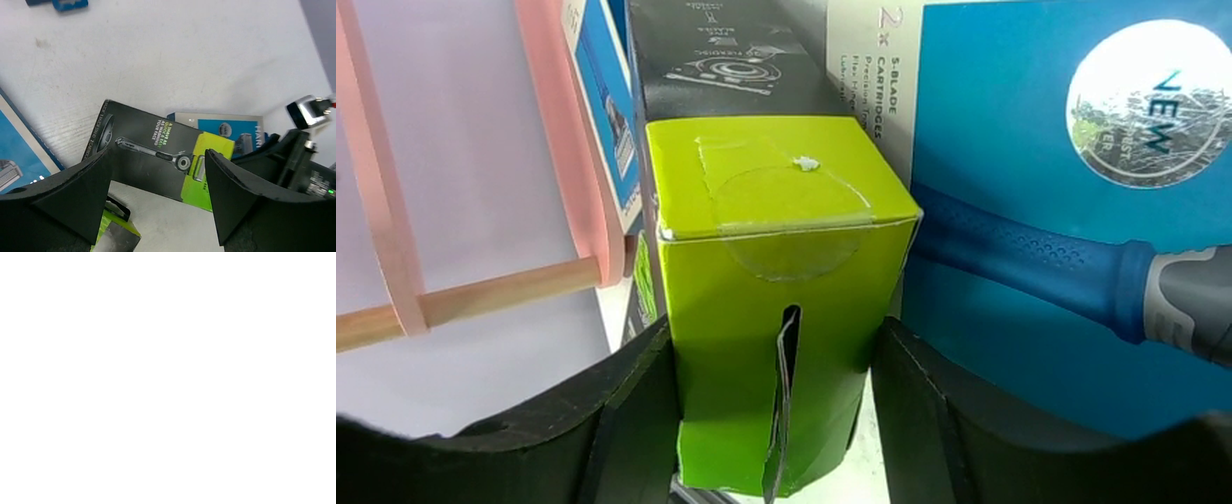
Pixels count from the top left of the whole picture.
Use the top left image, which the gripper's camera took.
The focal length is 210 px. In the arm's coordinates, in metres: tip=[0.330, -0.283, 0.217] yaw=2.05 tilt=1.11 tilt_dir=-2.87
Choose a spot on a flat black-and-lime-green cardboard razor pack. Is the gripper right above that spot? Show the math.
Flat black-and-lime-green cardboard razor pack: pixel (149, 149)
Going straight down, the gripper lands at: (126, 157)
Error right in the picture ≈ 0.027 m
Error up in the picture ≈ 0.009 m
Picture right, in the arm's axes = (cos(yaw), sin(yaw)) = (cos(2.05), sin(2.05)) = (-0.461, 0.887)
Picture up, in the arm's axes = (-sin(yaw), cos(yaw)) = (-0.887, -0.461)
Move = error right × picture right + error up × picture up = 0.027 × (-0.461, 0.887) + 0.009 × (-0.887, -0.461) = (-0.020, 0.020) m
New position = tip + move = (0.330, -0.283) + (-0.020, 0.020) = (0.310, -0.263) m
Length of the move = √((-0.020)² + 0.020²) = 0.028 m
Lined up (within 0.02 m)? 0.028 ≥ 0.02, so no
